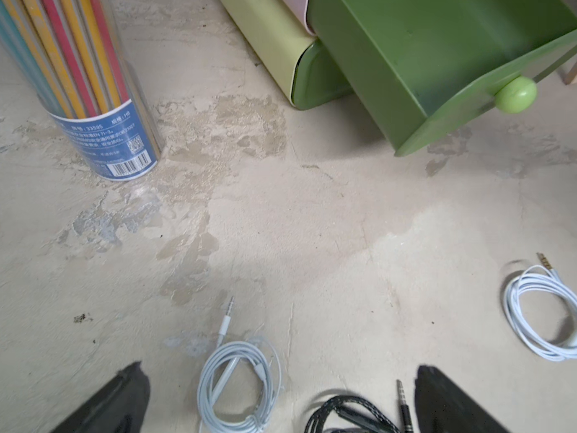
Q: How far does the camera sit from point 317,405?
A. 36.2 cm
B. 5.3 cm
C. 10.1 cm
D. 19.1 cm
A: D. 19.1 cm
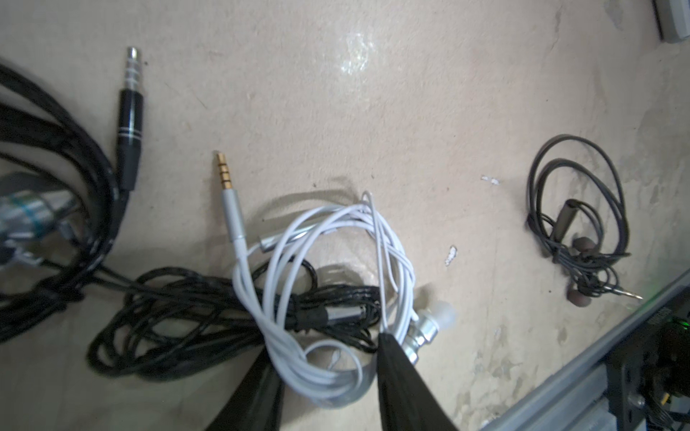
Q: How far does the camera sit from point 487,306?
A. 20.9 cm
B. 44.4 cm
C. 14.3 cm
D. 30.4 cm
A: C. 14.3 cm
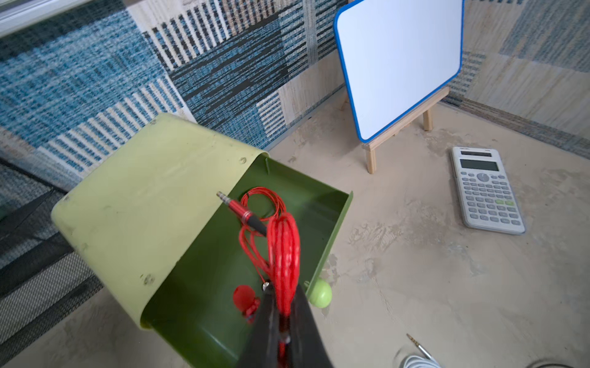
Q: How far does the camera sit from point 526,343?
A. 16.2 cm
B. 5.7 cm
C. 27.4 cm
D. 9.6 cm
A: C. 27.4 cm
